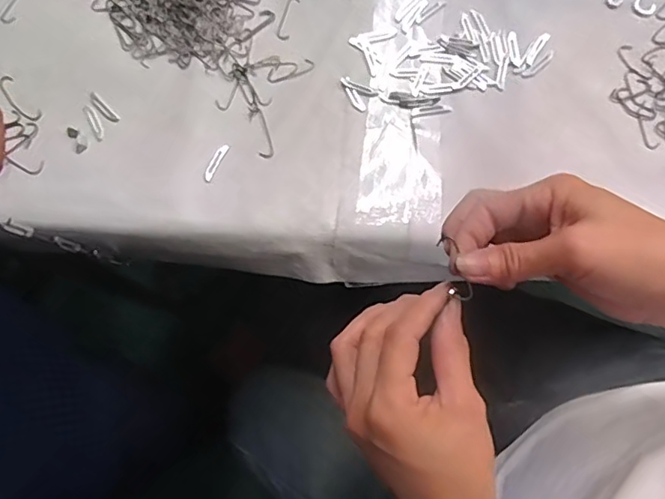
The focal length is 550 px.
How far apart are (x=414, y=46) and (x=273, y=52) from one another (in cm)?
12.3

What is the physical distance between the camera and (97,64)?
0.48 meters

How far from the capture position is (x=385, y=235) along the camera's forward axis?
443mm

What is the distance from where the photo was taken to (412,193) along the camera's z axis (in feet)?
1.47

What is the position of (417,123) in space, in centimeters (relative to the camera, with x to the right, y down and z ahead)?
(7.2, -10.6, 46.5)

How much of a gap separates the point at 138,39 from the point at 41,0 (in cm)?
9.9

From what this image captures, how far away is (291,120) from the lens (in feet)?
1.53

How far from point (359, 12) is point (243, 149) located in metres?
0.17

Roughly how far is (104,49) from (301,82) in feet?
0.58

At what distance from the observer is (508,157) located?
1.501 ft

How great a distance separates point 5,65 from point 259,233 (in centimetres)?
27.2

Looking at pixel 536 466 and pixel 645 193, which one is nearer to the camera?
pixel 536 466

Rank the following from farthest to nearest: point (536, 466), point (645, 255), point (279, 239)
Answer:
point (279, 239), point (536, 466), point (645, 255)

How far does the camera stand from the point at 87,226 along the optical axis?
0.45m

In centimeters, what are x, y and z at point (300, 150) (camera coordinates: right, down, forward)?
(-2.7, -8.2, 45.9)

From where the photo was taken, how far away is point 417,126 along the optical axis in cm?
46.4

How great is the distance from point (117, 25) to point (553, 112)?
389mm

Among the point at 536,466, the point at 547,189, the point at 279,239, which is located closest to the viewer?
the point at 547,189

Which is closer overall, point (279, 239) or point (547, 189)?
point (547, 189)

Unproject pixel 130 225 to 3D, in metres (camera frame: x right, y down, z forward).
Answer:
(-0.163, -0.019, 0.445)

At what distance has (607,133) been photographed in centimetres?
46.2

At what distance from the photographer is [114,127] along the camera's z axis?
0.47 metres
